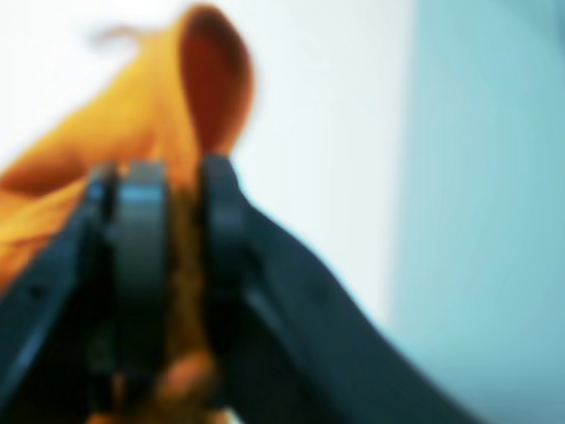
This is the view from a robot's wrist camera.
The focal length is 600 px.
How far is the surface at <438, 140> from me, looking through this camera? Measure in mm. 422 mm
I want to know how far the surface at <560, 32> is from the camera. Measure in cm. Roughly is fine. 53 cm
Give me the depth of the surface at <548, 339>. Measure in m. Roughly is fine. 0.34 m
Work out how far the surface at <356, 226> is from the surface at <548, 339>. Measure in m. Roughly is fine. 0.11 m
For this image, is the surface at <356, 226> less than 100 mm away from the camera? No
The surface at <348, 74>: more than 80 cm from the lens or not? No
